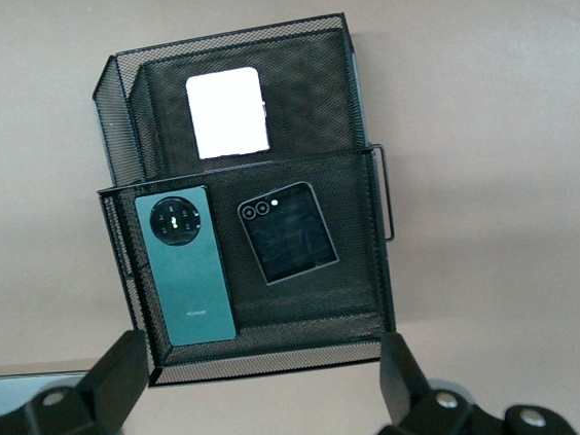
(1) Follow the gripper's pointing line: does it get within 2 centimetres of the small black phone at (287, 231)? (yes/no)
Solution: Yes.
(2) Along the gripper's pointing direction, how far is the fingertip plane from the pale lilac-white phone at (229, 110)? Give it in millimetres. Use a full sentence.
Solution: Along where the gripper points, the separation between its tips and the pale lilac-white phone at (229, 110) is 256 millimetres.
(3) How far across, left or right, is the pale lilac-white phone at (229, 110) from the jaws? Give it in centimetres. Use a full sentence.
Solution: Relative to the jaws, the side-to-side position of the pale lilac-white phone at (229, 110) is 5.2 centimetres to the left.
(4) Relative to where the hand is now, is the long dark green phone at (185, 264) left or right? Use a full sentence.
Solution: In this image, the long dark green phone at (185, 264) sits on the gripper's left.
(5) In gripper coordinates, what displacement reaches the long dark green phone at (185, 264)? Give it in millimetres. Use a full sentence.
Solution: It's 89 millimetres to the left, 28 millimetres down and 210 millimetres forward in the gripper's frame.
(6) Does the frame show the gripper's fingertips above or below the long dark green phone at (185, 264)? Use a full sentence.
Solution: The gripper's fingertips appear below the long dark green phone at (185, 264) in the frame.
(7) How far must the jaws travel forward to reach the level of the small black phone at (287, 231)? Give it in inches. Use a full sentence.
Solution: Measured along the approach axis, the fingertips are short of the small black phone at (287, 231) by 8.0 inches.
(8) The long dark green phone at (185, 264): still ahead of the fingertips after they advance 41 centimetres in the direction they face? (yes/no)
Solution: No.
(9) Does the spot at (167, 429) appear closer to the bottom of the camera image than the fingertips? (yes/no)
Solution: Yes.
